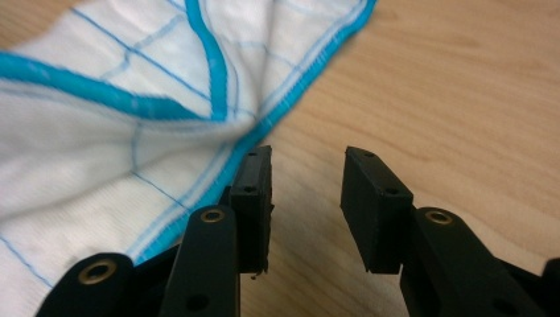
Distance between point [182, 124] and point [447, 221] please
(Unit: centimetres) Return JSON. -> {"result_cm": 10.4}
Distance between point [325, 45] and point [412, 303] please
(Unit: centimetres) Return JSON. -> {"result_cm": 13.8}
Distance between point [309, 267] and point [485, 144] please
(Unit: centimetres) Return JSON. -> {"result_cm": 10.1}
